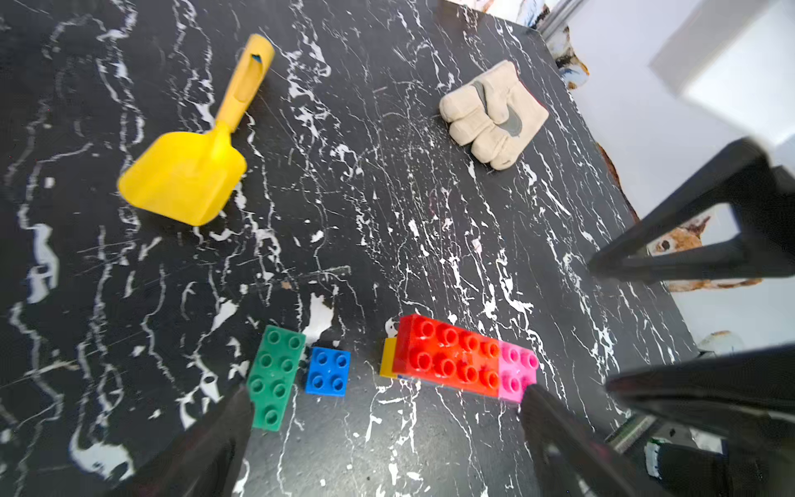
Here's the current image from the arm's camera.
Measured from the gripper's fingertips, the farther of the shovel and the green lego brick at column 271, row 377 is the shovel.
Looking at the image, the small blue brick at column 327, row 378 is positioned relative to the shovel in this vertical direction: down.
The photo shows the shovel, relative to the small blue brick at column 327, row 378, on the left.
